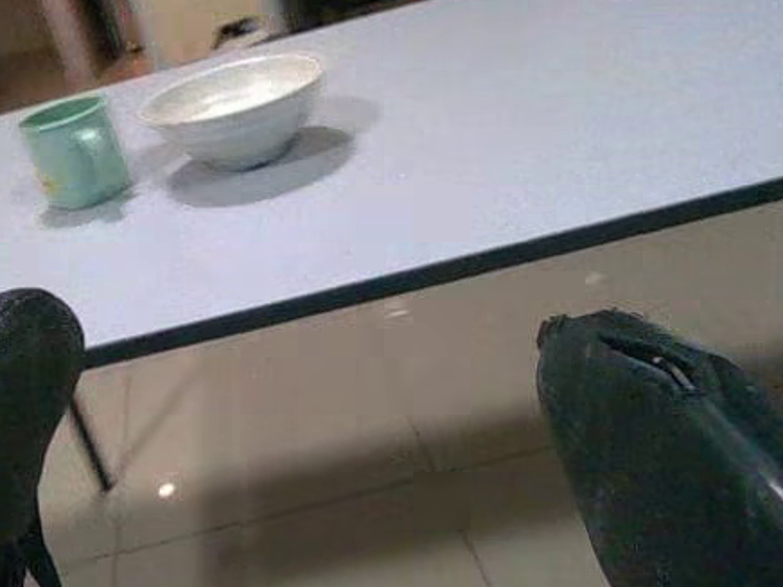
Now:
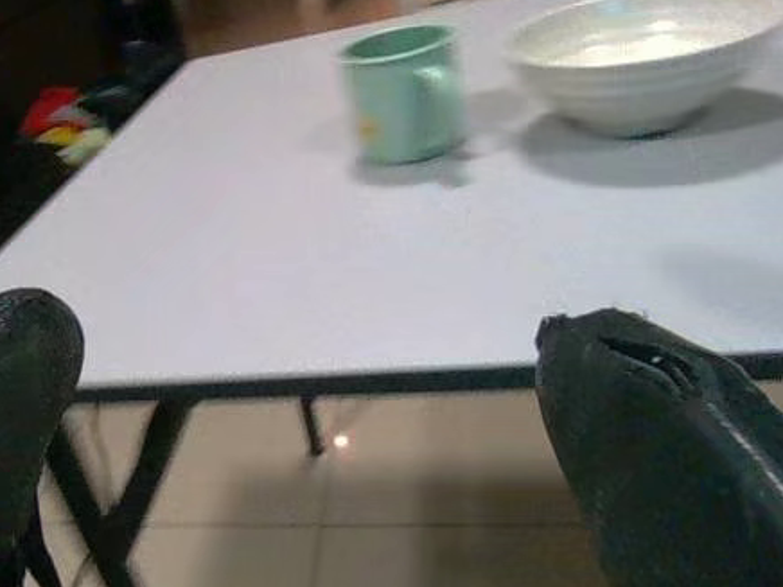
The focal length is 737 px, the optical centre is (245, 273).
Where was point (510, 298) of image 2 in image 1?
[137, 301]
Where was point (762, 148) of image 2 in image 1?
[333, 166]
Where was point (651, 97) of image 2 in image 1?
[246, 137]
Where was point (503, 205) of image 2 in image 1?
[151, 231]
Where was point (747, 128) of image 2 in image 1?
[329, 152]
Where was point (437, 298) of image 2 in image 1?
[85, 310]
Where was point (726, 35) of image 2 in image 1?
[306, 84]
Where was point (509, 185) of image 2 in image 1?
[158, 215]
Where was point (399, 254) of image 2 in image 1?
[66, 281]
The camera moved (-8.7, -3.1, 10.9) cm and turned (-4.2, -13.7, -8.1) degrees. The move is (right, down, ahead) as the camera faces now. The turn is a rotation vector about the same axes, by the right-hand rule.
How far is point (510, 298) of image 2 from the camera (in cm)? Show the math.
In image 1: (137, 301)
Lens distortion: small
Without the rotation = (137, 301) rotated by (4.2, 13.7, 8.1) degrees = (315, 244)
Disparity in x = 315 - 510 = -195 px
Pixels from centre = 315 - 245 = 70 px
Depth = (focal length × move right - pixels from centre × move ahead) / disparity = (737 × (-8.7) - 70 × 10.9) / (-195) = (-6411.9 - 763) / (-195) = -7174.9 / (-195) = 36.8 cm
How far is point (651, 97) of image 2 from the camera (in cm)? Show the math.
In image 1: (246, 137)
Lens distortion: small
Without the rotation = (246, 137) rotated by (4.2, 13.7, 8.1) degrees = (451, 89)
Disparity in x = 451 - 651 = -200 px
Pixels from centre = 451 - 245 = 206 px
Depth = (focal length × move right - pixels from centre × move ahead) / disparity = (737 × (-8.7) - 206 × 10.9) / (-200) = (-6411.9 - 2245.4) / (-200) = -8657.3 / (-200) = 43.3 cm
